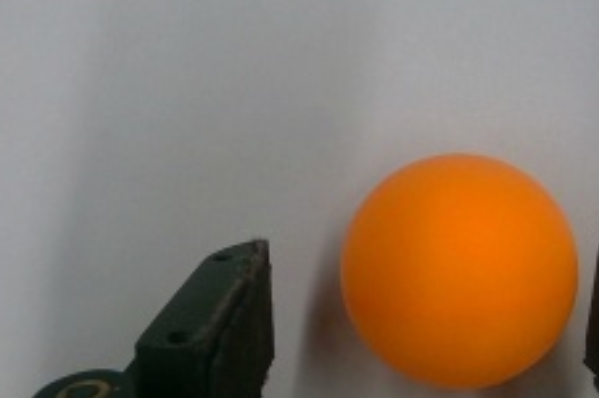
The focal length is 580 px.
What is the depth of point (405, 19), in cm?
13.5
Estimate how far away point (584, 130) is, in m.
0.13
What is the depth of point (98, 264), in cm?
13.1
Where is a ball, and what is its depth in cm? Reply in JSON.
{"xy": [460, 272], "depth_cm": 8.8}
